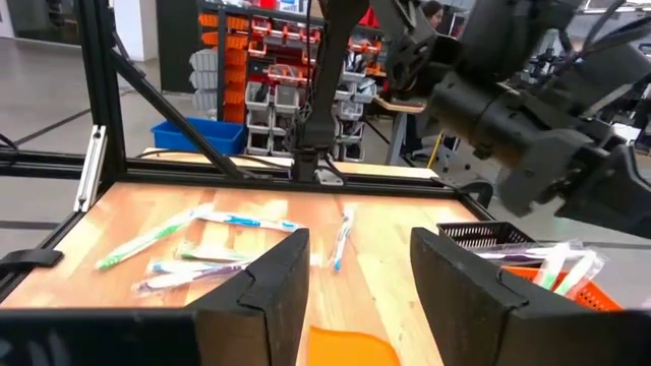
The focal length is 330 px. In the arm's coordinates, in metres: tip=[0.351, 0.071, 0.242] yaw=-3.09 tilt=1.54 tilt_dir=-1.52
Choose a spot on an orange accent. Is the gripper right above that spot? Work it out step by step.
Orange accent: at (342, 349)
Spot straight below the gripper: below the image
Gap right in the image ≈ 0.030 m
Gap up in the image ≈ 0.167 m
Image right, in the arm's axes = (cos(yaw), sin(yaw)) = (cos(-3.09), sin(-3.09)) = (-0.999, -0.052)
Image up, in the arm's axes = (-sin(yaw), cos(yaw)) = (0.052, -0.999)
Move = gap right * image right + gap up * image up = 0.030 * (-0.999, -0.052) + 0.167 * (0.052, -0.999) = (-0.021, -0.168) m
Target = tip + move = (0.351, 0.071) + (-0.021, -0.168) = (0.330, -0.097) m
Distance to move = sqrt((-0.021)^2 + (-0.168)^2) = 0.169 m
Lined up (within 0.02 m)? 0.169 >= 0.02, so no
